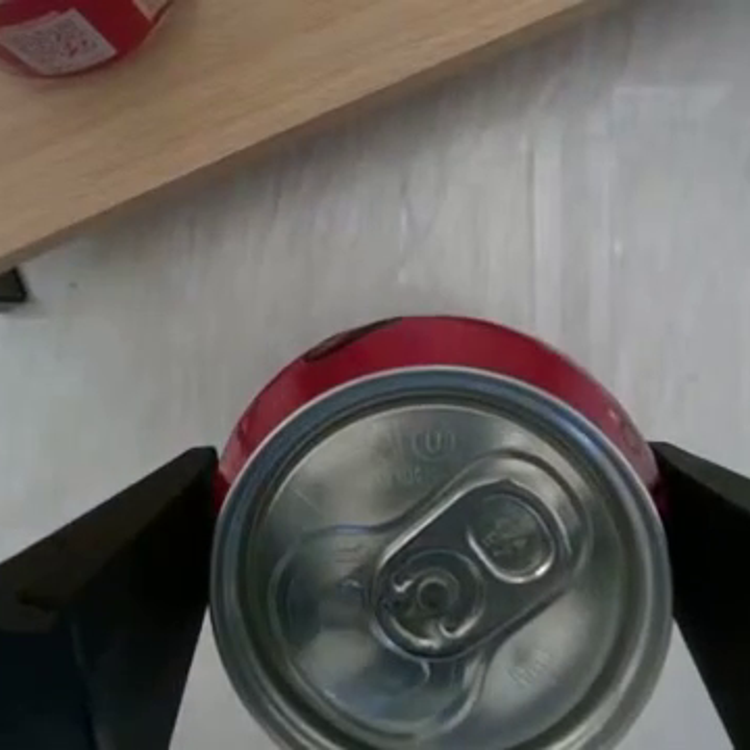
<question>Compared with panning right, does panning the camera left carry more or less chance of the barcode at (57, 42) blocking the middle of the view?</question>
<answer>more</answer>
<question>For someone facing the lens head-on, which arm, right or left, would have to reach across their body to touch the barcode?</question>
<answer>left</answer>
